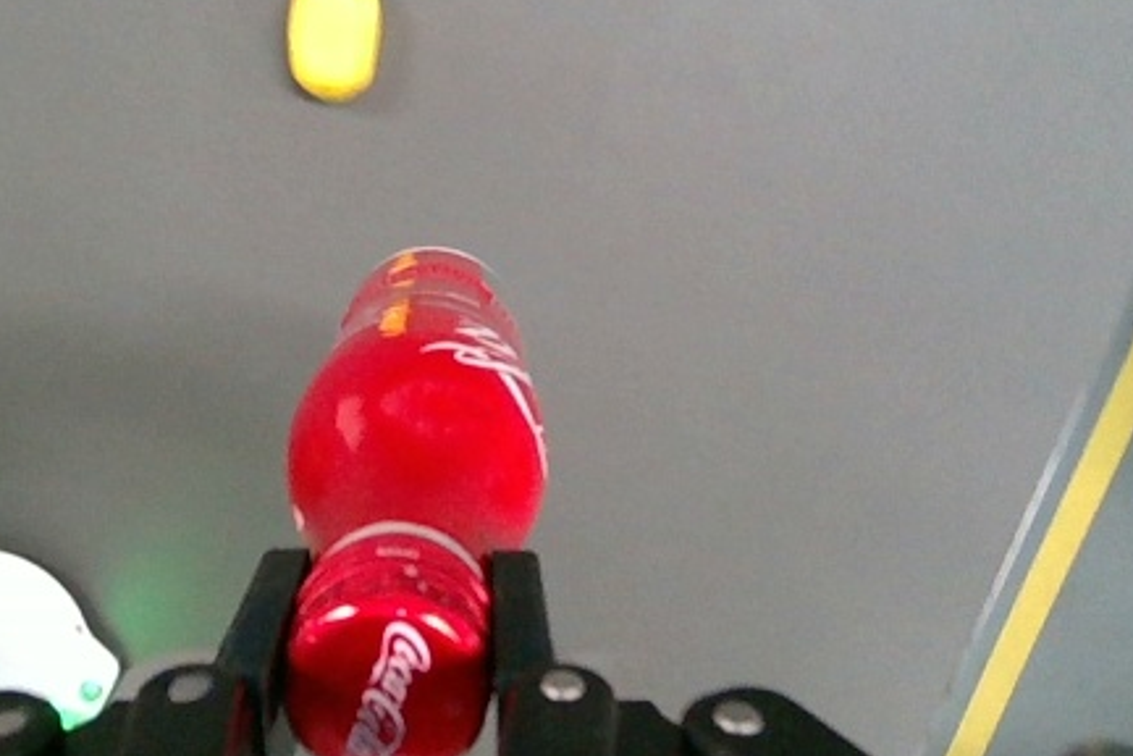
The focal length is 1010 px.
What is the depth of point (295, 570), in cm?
14.3
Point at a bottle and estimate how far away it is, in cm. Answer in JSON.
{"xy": [418, 468], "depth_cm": 16.5}
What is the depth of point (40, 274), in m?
0.658
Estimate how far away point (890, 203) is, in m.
0.649
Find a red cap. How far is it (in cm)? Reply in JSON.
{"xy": [389, 652], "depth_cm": 11.9}
